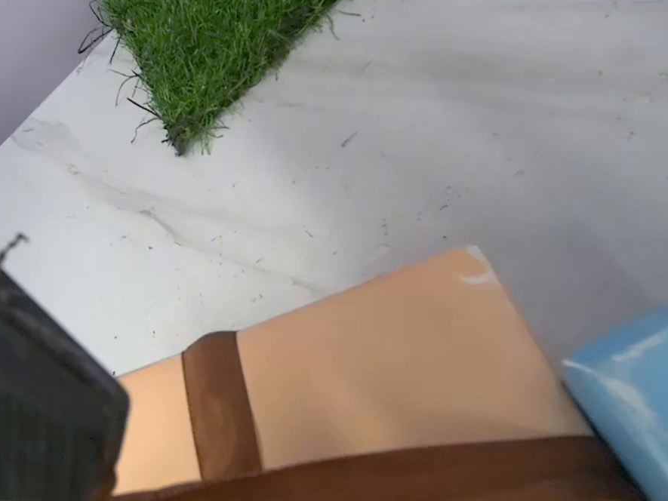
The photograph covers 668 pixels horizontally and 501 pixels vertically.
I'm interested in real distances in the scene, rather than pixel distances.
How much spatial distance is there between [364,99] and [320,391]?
173 millimetres

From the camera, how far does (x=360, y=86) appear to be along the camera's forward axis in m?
0.292

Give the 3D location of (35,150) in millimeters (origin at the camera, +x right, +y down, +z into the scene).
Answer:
(-264, -86, 404)

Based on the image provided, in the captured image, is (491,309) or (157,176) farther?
(157,176)

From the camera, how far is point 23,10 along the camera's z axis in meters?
0.427

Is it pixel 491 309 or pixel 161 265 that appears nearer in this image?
pixel 491 309

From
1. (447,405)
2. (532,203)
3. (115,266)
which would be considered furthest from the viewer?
(115,266)

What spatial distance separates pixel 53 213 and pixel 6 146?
142 mm

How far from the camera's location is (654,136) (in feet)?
0.750

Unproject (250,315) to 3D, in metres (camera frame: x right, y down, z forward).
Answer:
(-0.042, 0.030, 0.254)

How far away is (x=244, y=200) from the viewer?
0.942 feet

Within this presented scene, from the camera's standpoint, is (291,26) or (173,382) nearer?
(173,382)

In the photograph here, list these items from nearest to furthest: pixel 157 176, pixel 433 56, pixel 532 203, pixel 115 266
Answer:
1. pixel 532 203
2. pixel 433 56
3. pixel 115 266
4. pixel 157 176

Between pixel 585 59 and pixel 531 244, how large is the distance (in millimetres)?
80

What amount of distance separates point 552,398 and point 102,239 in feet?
0.902

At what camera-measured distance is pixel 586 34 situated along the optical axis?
0.844 feet

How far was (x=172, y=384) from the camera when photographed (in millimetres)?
175

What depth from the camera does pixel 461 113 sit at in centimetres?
26.2

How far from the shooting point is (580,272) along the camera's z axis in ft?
0.708

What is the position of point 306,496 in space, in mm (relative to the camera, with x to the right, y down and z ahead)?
(-8, 58, 133)

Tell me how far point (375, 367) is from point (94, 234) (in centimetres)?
24.7

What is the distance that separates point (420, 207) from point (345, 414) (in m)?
0.119

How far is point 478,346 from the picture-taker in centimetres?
15.0
